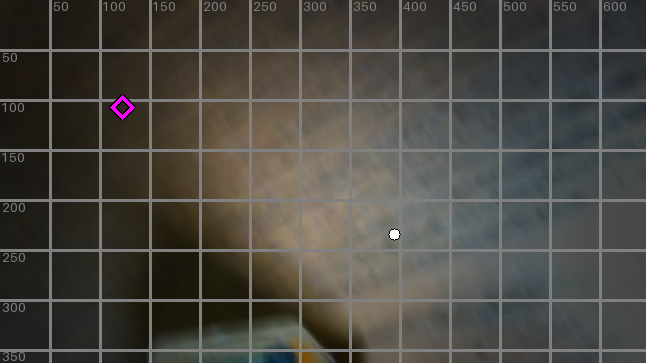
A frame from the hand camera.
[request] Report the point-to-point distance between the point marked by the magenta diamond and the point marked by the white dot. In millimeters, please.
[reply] ~45 mm
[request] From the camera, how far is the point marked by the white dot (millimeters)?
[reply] ~97 mm
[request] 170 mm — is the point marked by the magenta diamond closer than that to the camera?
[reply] yes
